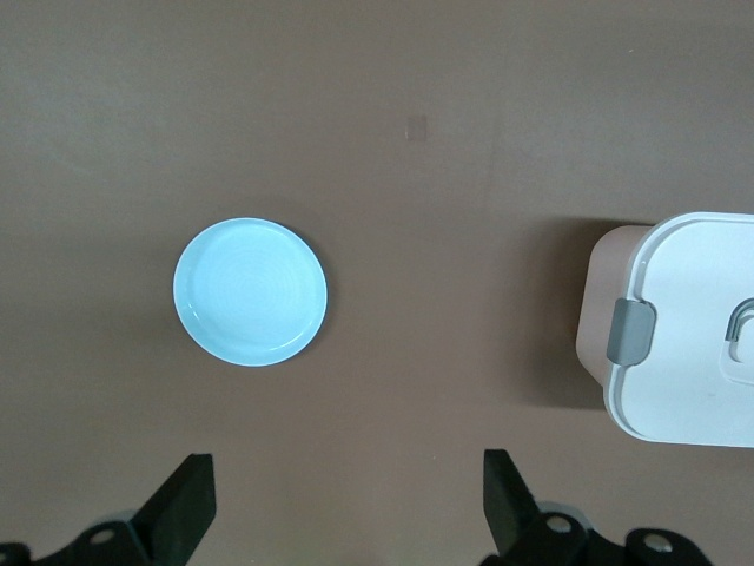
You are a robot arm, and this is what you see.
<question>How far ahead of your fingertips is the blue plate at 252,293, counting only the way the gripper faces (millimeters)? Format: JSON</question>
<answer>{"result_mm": 408}</answer>
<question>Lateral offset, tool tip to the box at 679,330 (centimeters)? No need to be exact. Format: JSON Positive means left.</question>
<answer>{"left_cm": -30}</answer>
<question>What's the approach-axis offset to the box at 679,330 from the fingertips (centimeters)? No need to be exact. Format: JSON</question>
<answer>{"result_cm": 28}</answer>
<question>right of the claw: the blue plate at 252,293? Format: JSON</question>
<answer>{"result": false}</answer>
